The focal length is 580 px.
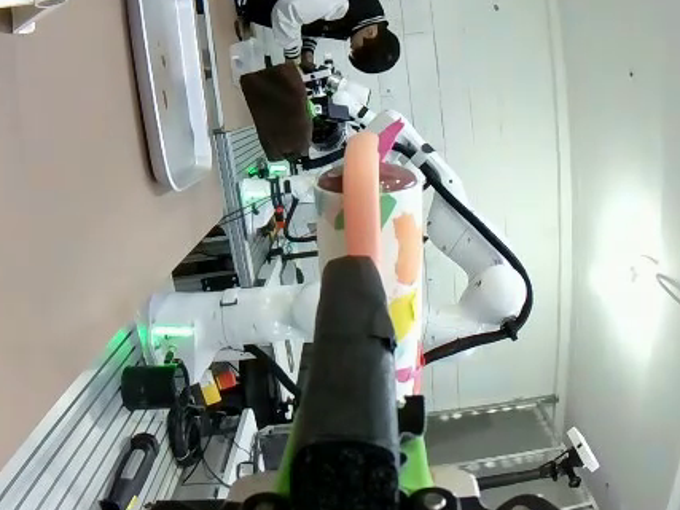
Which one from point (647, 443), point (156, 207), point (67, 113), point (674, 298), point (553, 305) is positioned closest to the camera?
point (67, 113)

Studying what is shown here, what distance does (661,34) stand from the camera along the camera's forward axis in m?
2.353

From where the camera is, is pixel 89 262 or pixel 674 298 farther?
pixel 674 298

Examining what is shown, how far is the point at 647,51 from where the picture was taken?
99.50 inches

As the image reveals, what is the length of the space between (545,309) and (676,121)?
2.097 metres

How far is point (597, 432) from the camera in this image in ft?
11.910

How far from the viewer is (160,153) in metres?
0.772

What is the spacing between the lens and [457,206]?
42.62 inches

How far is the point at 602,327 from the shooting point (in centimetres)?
353.4

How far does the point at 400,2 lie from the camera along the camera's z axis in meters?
3.677

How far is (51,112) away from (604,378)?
3.763 meters

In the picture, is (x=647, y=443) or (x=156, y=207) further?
(x=647, y=443)

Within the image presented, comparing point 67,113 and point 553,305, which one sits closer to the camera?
point 67,113

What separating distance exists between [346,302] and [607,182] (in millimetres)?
3534

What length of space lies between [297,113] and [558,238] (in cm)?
350.7

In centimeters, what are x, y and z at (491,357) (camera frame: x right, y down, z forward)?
(118.7, 80.1, 437.7)

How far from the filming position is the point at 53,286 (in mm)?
486

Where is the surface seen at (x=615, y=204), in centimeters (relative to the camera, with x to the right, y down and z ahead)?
(164.5, -29.4, 317.7)

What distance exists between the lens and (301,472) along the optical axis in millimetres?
98

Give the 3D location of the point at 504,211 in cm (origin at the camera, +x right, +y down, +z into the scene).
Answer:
(117.1, -30.9, 400.7)

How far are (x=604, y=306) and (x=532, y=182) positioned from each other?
3.355 feet

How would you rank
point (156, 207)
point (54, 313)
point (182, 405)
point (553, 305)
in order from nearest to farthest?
1. point (54, 313)
2. point (156, 207)
3. point (182, 405)
4. point (553, 305)

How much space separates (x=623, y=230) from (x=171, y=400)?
115.30 inches
